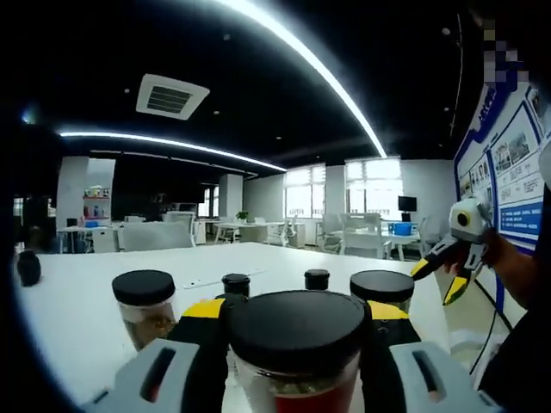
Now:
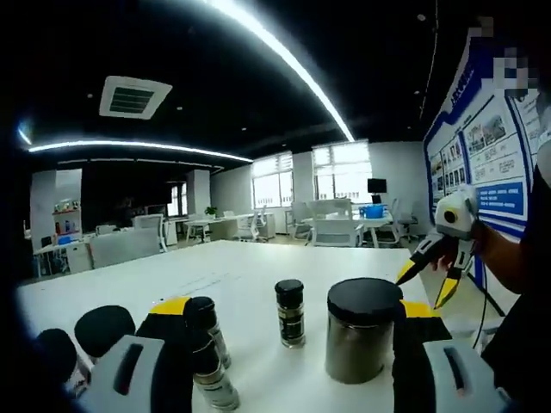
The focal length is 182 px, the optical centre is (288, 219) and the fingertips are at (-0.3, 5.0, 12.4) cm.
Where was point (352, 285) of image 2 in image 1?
[370, 274]
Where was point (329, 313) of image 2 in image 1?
[349, 293]
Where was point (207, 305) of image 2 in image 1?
[242, 280]
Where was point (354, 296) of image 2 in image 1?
[375, 281]
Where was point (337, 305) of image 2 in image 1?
[359, 285]
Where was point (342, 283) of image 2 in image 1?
[364, 272]
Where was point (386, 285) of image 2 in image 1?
[402, 277]
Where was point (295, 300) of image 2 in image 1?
[321, 285]
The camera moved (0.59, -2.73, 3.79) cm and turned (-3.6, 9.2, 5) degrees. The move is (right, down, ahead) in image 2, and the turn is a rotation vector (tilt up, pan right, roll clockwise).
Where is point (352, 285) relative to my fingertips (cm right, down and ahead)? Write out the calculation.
In image 1: (370, 274)
Lens distortion: small
Corrected for the turn = (370, 274) rotated by (3.6, -9.2, -5) degrees = (340, 253)
Parallax in y = 253 − 285 = -32 px
Pixels from centre = 253 − 219 = 34 px
Depth = (focal length × move down − pixels from centre × move ahead) / parallax = (182 × (-2.73) − 34 × 3.79) / (-32) = (-496.86 − 128.86) / (-32) = -625.72 / (-32) = 19.6 cm
Right of the camera ≈ 7.5 cm
Down from the camera ≈ 7.8 cm
Offset = (right, down, depth) − fingertips = (7.5, 7.8, 19.6) − (-0.3, 5.0, 12.4) = (7.8, 2.8, 7.2) cm
If I closed now, would that point be between the fingertips? no
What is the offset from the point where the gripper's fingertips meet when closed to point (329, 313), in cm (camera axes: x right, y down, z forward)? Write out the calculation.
In image 1: (349, 293)
Lens distortion: too large to triangulate
Depth by eye ≈ 16.6 cm
Right of the camera ≈ 4.1 cm
Down from the camera ≈ 9.6 cm
Offset = (right, down, depth) − fingertips = (4.1, 9.6, 16.6) − (-0.3, 5.0, 12.4) = (4.4, 4.6, 4.2) cm
If I closed now, would that point be between the fingertips? no
